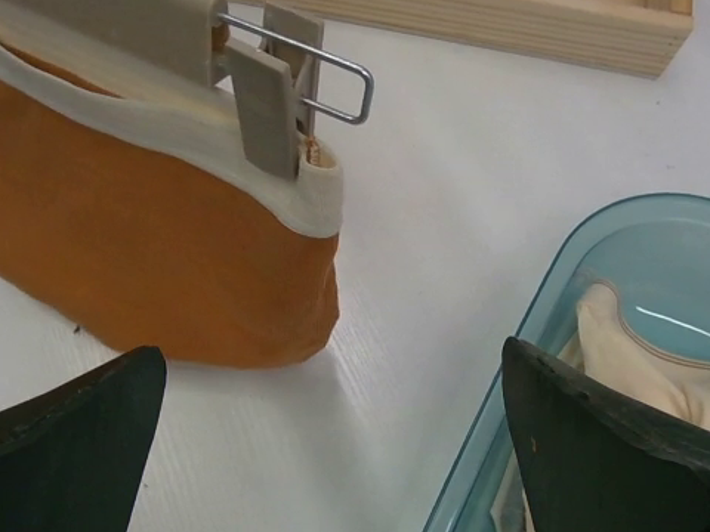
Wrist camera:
> The teal plastic basin seen at (690, 256) — how far ahead of the fingertips along the approach axis?
~149 mm.
> What side-to-side motion aligns the claw with the teal plastic basin seen at (690, 256)?
Right 206 mm.
